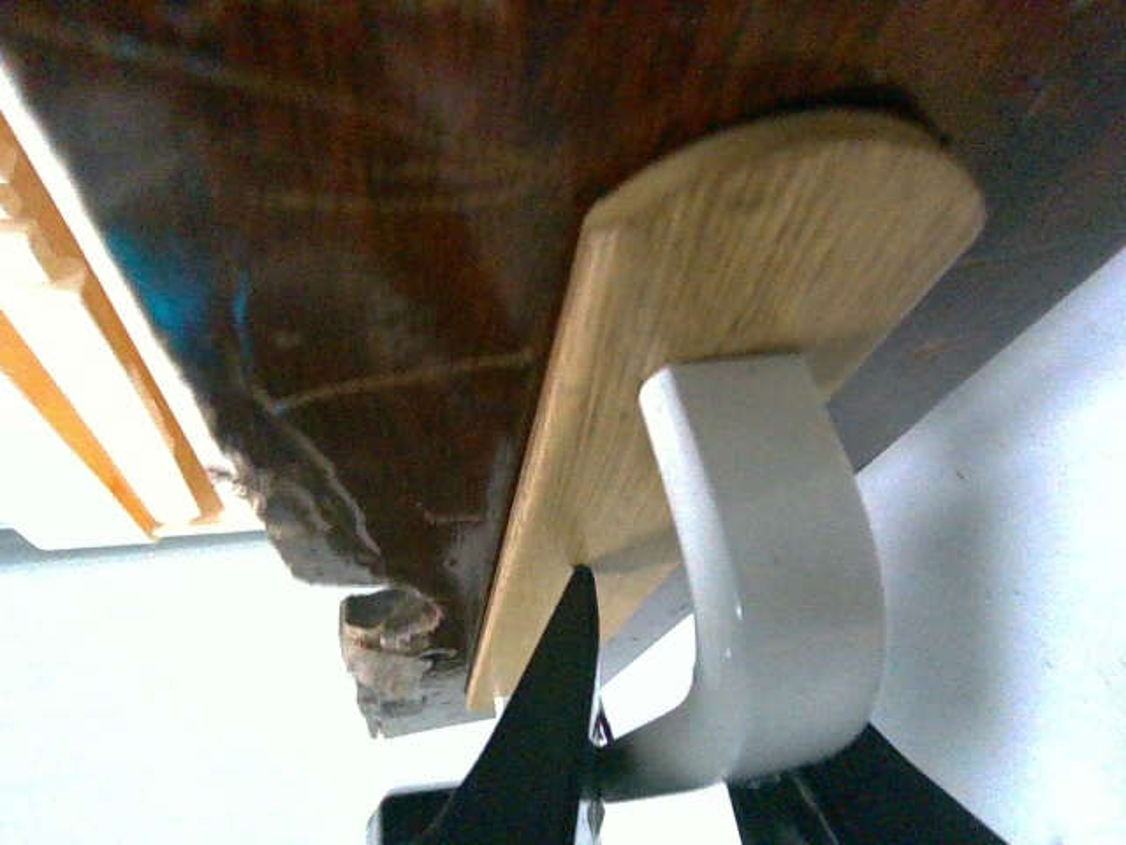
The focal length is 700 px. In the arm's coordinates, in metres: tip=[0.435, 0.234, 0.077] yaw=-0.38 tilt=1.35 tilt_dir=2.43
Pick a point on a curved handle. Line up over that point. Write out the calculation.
Curved handle: pixel (775, 562)
Spot straight below the gripper: (618, 588)
Offset right in the picture ≈ 0.044 m
Offset up in the picture ≈ 0.022 m
Picture right, in the arm's axes = (cos(yaw), sin(yaw)) = (cos(-0.38), sin(-0.38)) = (0.929, -0.371)
Picture up, in the arm's axes = (-sin(yaw), cos(yaw)) = (0.371, 0.929)
Move = offset right × picture right + offset up × picture up = 0.044 × (0.929, -0.371) + 0.022 × (0.371, 0.929) = (0.049, 0.004) m
Target = tip + move = (0.435, 0.234) + (0.049, 0.004) = (0.484, 0.238) m
Length of the move = √(0.049² + 0.004²) = 0.049 m
Already lined up (within 0.02 m)? 0.049 ≥ 0.02, so no
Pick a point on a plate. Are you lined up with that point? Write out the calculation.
Plate: pixel (739, 264)
Spot straight below the gripper: (618, 588)
Offset right in the picture ≈ 0.041 m
Offset up in the picture ≈ 0.045 m
Picture right, in the arm's axes = (cos(yaw), sin(yaw)) = (cos(-0.38), sin(-0.38)) = (0.929, -0.371)
Picture up, in the arm's axes = (-sin(yaw), cos(yaw)) = (0.371, 0.929)
Move = offset right × picture right + offset up × picture up = 0.041 × (0.929, -0.371) + 0.045 × (0.371, 0.929) = (0.055, 0.027) m
Target = tip + move = (0.435, 0.234) + (0.055, 0.027) = (0.490, 0.261) m
Length of the move = √(0.055² + 0.027²) = 0.061 m
Lined up (within 0.02 m)? 0.061 ≥ 0.02, so no
